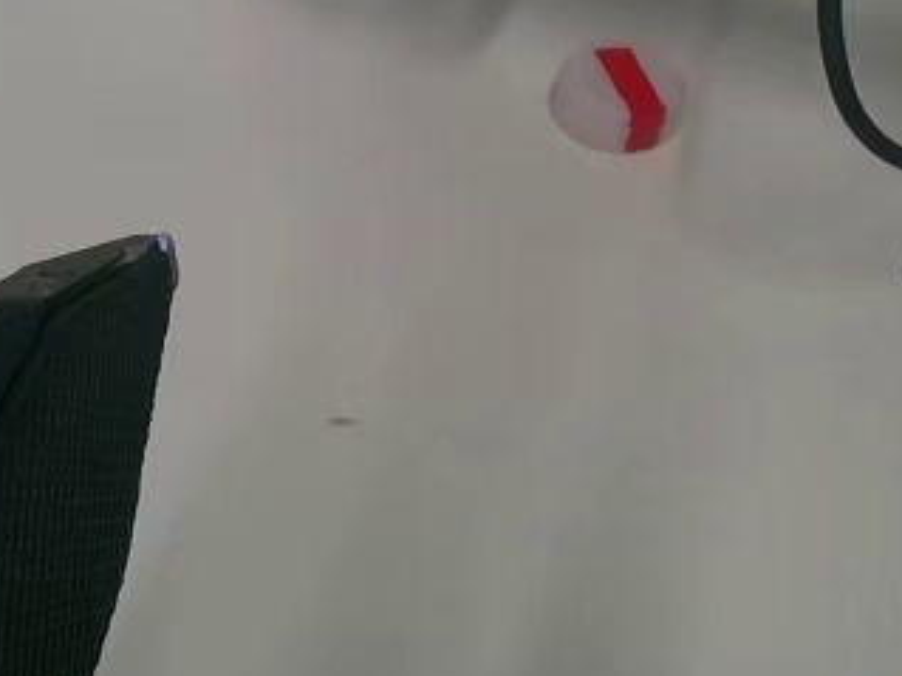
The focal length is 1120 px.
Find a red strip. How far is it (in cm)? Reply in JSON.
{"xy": [620, 66], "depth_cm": 31.8}
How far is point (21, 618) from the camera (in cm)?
6.8
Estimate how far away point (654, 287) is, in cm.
28.6
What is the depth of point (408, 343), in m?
0.266
